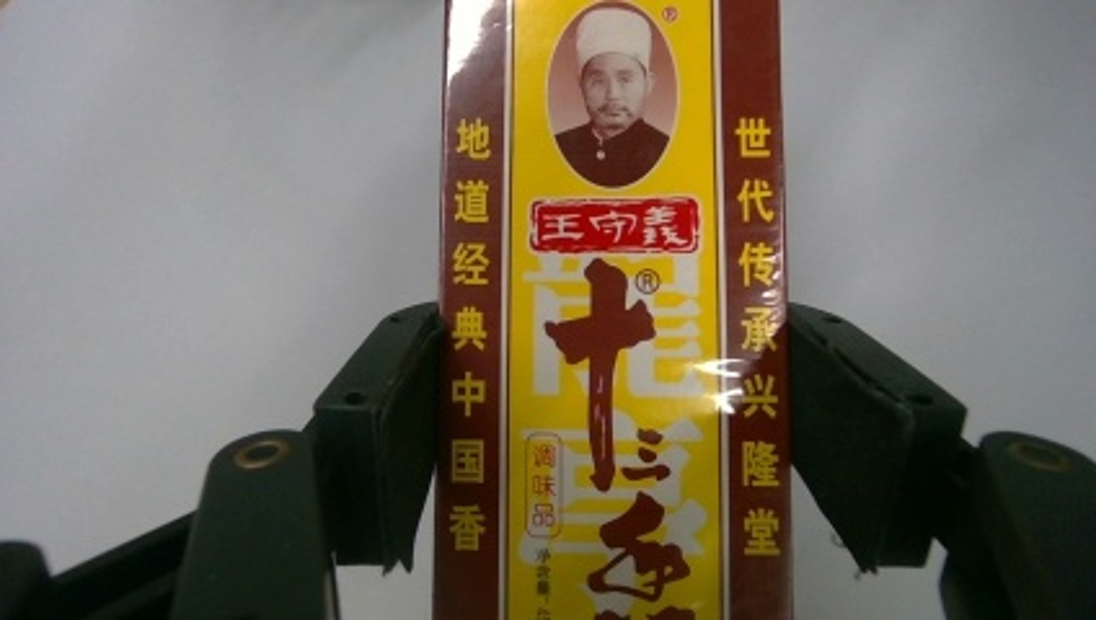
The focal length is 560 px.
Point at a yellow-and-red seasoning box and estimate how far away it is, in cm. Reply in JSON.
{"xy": [613, 461], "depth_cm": 8.2}
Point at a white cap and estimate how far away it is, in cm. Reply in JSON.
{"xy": [613, 32], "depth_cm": 8.7}
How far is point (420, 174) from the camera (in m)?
0.184
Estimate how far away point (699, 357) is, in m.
0.082
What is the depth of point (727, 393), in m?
0.082
